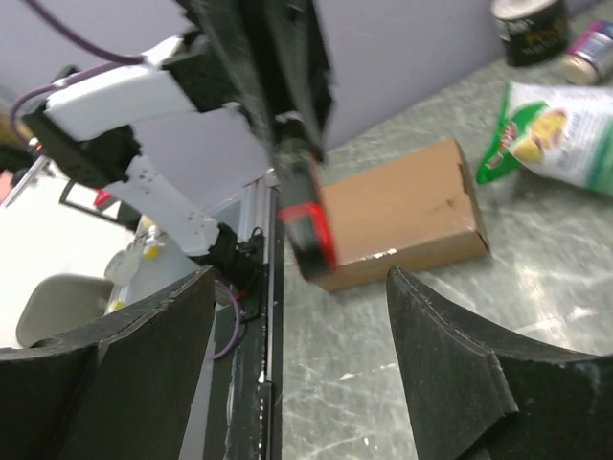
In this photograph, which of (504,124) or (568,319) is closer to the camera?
(568,319)

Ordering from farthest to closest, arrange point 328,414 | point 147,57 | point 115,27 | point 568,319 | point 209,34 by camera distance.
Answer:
point 115,27 → point 328,414 → point 568,319 → point 147,57 → point 209,34

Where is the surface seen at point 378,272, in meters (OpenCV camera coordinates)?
(0.099, 0.068, 0.573)

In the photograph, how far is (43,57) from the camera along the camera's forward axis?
2.328ft

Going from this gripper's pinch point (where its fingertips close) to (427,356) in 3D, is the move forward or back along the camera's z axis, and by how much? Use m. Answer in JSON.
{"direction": "back", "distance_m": 0.050}

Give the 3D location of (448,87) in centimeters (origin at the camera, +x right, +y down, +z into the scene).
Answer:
(27.0, -28.0, 75.0)

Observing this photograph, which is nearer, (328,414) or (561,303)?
(561,303)

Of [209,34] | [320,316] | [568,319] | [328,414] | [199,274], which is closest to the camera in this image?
[199,274]

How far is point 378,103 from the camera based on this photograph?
0.810 metres

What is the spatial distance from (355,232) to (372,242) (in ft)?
0.131

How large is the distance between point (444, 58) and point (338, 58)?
0.213m

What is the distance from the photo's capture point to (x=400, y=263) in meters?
0.549

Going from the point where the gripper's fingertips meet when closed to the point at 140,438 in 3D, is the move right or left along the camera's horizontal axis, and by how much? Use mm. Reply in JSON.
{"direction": "left", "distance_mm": 35}

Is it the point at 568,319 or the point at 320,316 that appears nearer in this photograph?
the point at 568,319

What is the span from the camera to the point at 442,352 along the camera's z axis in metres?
0.088

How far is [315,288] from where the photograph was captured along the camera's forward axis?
66.1cm

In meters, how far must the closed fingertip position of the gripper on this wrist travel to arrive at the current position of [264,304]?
0.581

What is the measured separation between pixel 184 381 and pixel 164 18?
72.9cm

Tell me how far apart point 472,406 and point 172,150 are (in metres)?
0.922

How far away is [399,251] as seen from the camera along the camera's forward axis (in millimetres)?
527

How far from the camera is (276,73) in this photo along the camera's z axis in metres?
0.213

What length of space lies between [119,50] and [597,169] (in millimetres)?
789

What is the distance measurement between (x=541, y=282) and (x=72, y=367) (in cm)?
51.0

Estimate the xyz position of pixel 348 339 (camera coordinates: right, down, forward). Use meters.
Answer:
(0.052, 0.169, 0.568)

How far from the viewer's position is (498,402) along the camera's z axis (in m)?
0.062

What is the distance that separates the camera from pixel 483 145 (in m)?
0.621

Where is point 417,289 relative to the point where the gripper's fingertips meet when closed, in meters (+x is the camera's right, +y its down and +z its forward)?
(0.038, 0.001, -0.031)
